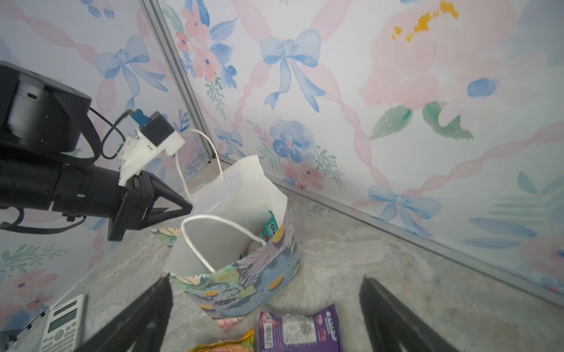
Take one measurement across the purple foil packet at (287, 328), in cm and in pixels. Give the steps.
Real span ≈ 15.2 cm
Edges: (259, 328), (339, 328)
Apparent span = 339 - 259 = 80 px
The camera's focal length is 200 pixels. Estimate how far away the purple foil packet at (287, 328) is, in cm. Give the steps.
Depth = focal length × real span / apparent span = 200 × 15.2 / 80 = 38.0 cm
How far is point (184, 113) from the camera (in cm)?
72.4
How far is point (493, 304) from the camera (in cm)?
37.7
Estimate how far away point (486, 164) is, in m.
0.34
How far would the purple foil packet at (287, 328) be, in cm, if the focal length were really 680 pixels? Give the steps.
Depth = focal length × real span / apparent span = 680 × 15.2 / 80 = 129.2 cm
